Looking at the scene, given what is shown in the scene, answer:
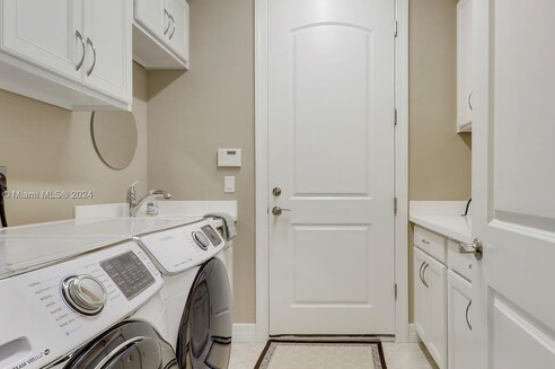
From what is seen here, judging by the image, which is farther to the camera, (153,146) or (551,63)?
(153,146)

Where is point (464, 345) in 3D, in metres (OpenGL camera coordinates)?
(0.81, -0.70, -1.48)

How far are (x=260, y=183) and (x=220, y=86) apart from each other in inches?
28.7

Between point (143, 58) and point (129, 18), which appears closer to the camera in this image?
point (129, 18)

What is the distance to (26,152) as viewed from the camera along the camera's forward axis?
158cm

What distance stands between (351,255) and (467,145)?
1.10m

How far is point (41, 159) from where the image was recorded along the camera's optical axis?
1.66 m

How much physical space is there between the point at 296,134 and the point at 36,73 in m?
1.53

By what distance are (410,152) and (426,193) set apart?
0.99 feet

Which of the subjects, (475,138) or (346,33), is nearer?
(475,138)

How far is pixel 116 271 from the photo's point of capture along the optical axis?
78cm

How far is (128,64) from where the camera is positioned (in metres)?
1.74

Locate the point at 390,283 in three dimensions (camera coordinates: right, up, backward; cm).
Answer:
(78, -68, -241)

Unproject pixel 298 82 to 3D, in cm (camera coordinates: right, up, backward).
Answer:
(15, 69, -250)

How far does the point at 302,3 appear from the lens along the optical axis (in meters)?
2.50

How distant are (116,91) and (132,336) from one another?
1.24m

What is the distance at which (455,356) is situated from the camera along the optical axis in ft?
5.23

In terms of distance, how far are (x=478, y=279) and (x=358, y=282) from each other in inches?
60.6

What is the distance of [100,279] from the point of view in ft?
2.35

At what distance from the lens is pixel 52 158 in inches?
68.3

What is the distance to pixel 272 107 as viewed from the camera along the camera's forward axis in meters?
2.52

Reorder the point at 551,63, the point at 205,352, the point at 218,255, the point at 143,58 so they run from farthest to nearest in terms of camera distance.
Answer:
1. the point at 143,58
2. the point at 218,255
3. the point at 205,352
4. the point at 551,63

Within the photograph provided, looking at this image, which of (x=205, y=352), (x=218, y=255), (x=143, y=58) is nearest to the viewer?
(x=205, y=352)
